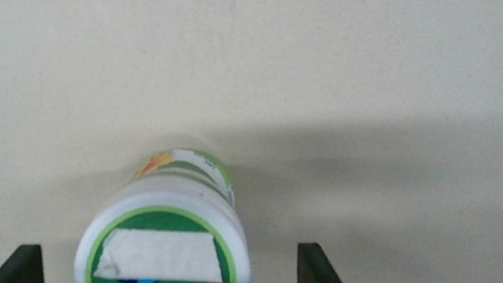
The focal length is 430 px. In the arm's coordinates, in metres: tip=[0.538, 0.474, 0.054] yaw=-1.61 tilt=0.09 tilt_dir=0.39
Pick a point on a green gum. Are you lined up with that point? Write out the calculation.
Green gum: at (162, 277)
Spot straight below the gripper: (172, 246)
Error right in the image ≈ 0.001 m
Error up in the image ≈ 0.001 m
Image right, in the arm's axes = (cos(yaw), sin(yaw)) = (cos(-1.61), sin(-1.61)) = (-0.039, -0.999)
Image up, in the arm's axes = (-sin(yaw), cos(yaw)) = (0.999, -0.039)
Move = error right × image right + error up × image up = 0.001 × (-0.039, -0.999) + 0.001 × (0.999, -0.039) = (0.001, -0.001) m
New position = tip + move = (0.538, 0.474) + (0.001, -0.001) = (0.539, 0.473) m
Distance to move = √(0.001² + (-0.001)²) = 0.001 m
Lined up (within 0.02 m)? 0.001 < 0.02, so yes
